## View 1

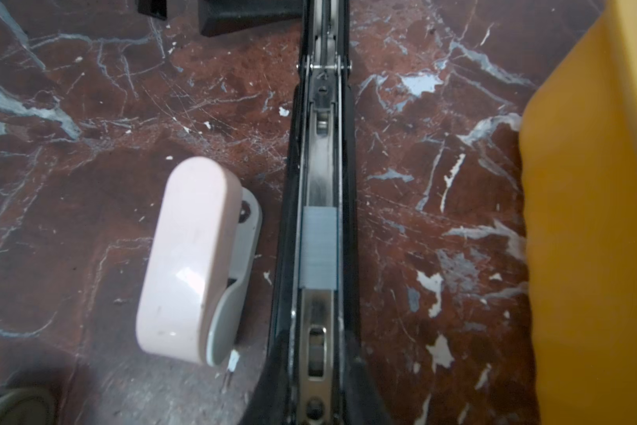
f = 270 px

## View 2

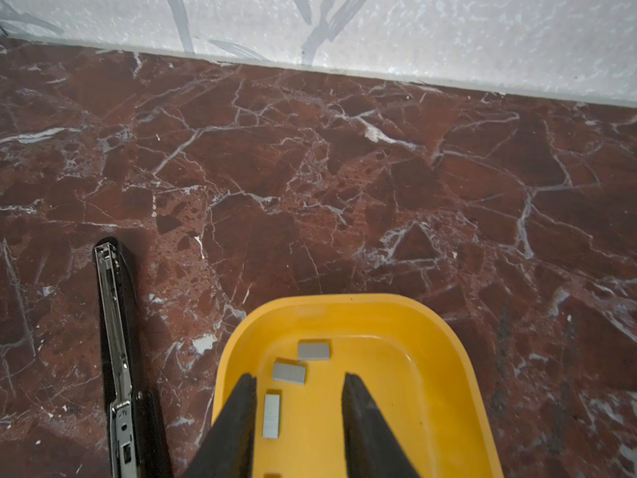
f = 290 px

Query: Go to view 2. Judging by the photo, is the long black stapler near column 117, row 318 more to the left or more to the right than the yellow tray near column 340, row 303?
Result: Left.
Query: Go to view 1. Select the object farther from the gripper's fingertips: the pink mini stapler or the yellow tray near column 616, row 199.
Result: The yellow tray.
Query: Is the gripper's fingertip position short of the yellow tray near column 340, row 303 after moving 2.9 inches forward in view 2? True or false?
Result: True.
